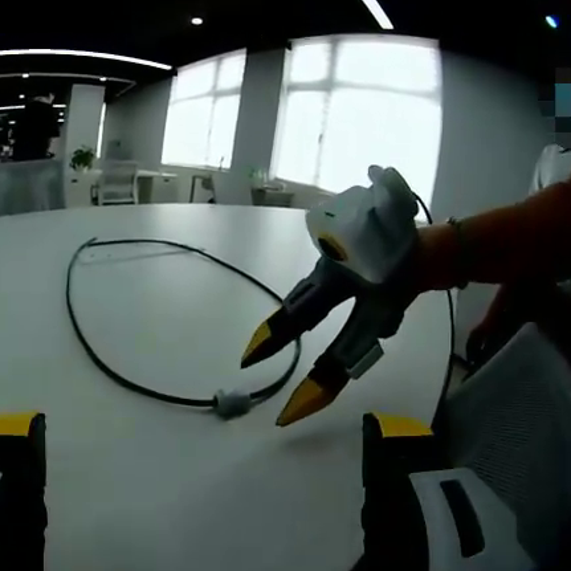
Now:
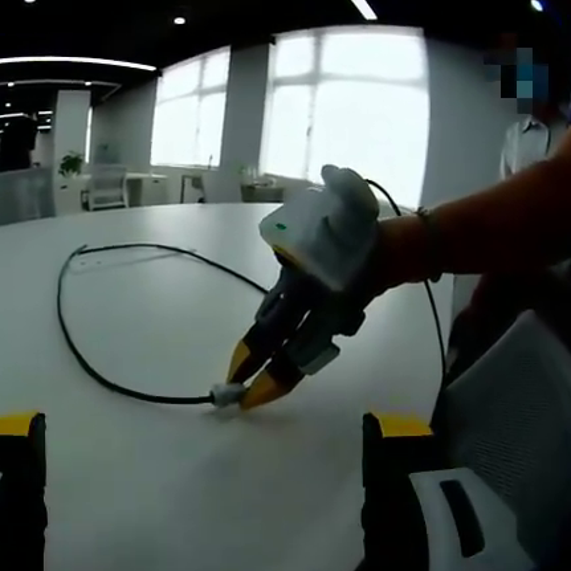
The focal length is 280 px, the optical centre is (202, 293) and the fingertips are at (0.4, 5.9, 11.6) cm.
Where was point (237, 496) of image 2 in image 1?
[244, 496]
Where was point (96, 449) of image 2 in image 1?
[103, 444]
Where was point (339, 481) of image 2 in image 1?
[345, 484]
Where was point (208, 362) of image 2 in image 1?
[218, 362]
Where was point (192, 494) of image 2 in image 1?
[200, 494]
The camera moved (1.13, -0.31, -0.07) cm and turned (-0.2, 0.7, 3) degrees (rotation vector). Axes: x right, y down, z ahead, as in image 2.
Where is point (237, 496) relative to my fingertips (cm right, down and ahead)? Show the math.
In image 1: (244, 496)
Lens distortion: too large to triangulate
Depth by eye ≈ 16.5 cm
Right of the camera ≈ 2.6 cm
Down from the camera ≈ 14.9 cm
Offset = (right, down, depth) - fingertips = (2.6, 14.9, 16.5) - (0.4, 5.9, 11.6) = (2.2, 9.0, 4.9) cm
Between the fingers? no
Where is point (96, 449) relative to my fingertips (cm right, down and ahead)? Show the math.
In image 1: (103, 444)
Lens distortion: too large to triangulate
Depth by eye ≈ 18.9 cm
Right of the camera ≈ -8.6 cm
Down from the camera ≈ 12.7 cm
Offset = (right, down, depth) - fingertips = (-8.6, 12.7, 18.9) - (0.4, 5.9, 11.6) = (-9.0, 6.8, 7.3) cm
Between the fingers? no
